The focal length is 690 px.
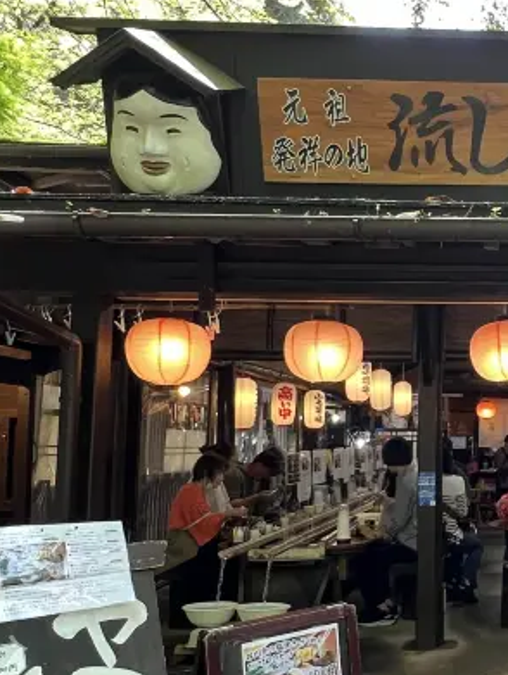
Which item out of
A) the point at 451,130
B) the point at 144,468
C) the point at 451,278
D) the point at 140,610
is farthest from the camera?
the point at 144,468

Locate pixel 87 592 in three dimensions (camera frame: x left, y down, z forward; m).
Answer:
(0.68, 1.08, 2.90)

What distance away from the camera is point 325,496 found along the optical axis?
15.2 metres

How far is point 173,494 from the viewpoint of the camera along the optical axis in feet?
42.2

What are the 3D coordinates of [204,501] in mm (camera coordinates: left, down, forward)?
(530, 1886, 7817)

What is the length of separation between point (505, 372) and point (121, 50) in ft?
16.3

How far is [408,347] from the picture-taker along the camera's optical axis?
9.94 meters

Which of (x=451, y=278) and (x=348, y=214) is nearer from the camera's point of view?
(x=348, y=214)

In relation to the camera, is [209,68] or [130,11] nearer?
[209,68]

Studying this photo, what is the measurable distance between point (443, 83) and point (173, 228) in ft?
8.93

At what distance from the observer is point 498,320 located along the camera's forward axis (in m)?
7.61

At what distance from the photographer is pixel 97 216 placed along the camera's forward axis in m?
5.08

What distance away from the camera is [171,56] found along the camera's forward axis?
6003 millimetres

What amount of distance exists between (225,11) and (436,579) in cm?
1044

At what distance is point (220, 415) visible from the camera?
45.3 ft

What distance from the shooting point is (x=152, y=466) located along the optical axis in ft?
39.7

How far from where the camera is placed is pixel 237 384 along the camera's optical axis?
1429 cm

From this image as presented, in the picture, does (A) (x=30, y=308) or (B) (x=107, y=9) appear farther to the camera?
(B) (x=107, y=9)

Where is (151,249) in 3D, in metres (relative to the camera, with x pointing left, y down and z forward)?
(0.95, -0.82, 6.96)

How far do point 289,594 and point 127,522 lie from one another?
8.15ft

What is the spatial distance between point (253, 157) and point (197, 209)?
1.40 metres

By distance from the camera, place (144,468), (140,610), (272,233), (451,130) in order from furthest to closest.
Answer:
(144,468) → (451,130) → (272,233) → (140,610)

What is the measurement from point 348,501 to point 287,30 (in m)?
10.7
